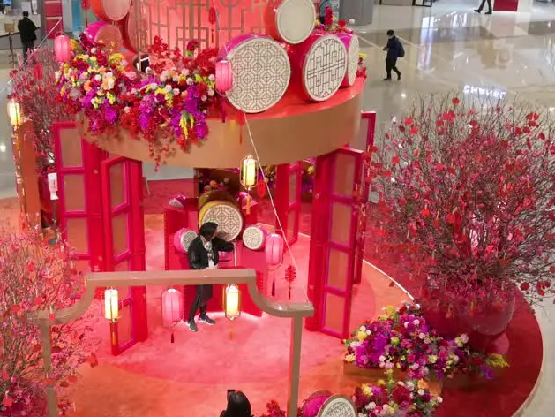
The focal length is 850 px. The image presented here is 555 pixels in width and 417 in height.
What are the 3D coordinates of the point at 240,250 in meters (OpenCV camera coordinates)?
(-0.39, 0.44, 8.81)

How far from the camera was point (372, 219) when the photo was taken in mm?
7965

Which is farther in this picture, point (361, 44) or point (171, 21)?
point (361, 44)

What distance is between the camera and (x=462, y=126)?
26.6 ft

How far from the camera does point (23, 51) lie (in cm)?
1816

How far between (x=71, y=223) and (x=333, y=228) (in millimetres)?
2851

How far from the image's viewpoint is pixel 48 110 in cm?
980

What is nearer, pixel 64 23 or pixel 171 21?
pixel 171 21

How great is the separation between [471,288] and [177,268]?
301cm

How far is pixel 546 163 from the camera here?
742 cm

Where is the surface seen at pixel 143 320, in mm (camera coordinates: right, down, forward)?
(-1342, 1116, 8384)

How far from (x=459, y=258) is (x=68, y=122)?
410 cm

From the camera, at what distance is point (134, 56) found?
8084 mm

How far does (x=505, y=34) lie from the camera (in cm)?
2250

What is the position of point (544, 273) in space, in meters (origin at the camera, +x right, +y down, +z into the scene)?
(2.26, 0.55, 7.39)

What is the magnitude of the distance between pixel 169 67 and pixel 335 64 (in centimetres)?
150

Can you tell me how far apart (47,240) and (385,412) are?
371 cm

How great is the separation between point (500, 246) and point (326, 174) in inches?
71.3

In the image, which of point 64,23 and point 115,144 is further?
point 64,23

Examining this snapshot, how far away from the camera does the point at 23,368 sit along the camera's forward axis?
5.99 m

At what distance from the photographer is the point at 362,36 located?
21.8m
